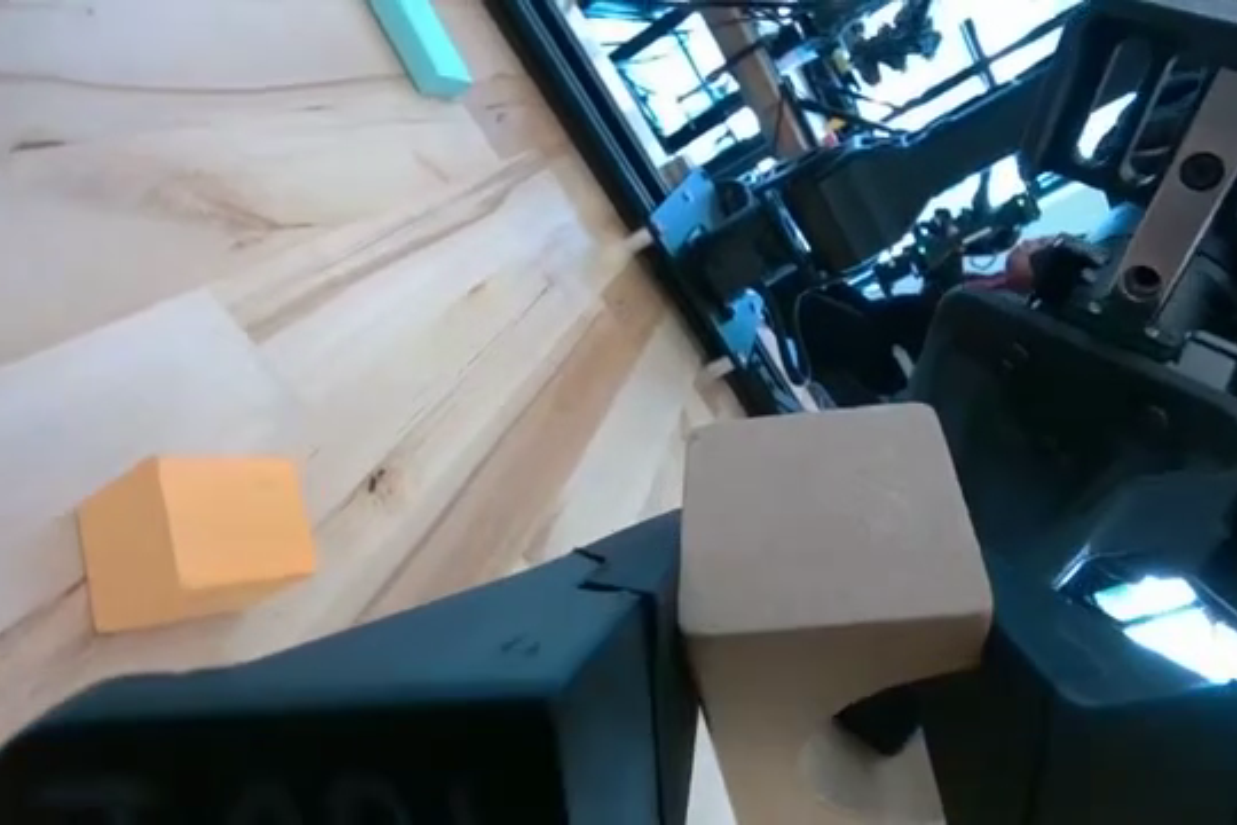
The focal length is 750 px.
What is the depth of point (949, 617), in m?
0.071
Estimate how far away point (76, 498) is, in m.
0.161
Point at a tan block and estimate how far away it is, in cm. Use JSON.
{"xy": [832, 594], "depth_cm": 7.4}
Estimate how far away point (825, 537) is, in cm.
7.9
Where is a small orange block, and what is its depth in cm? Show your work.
Pixel: (198, 528)
Opposite edges: (179, 457), (209, 612)
Size in the image = sqrt((209 - 179)^2 + (612 - 457)^2) = 158 px
Actual size: about 3.4 cm
Depth = focal length * actual size / size in the image = 750 * 3.4 / 158 = 16.1 cm
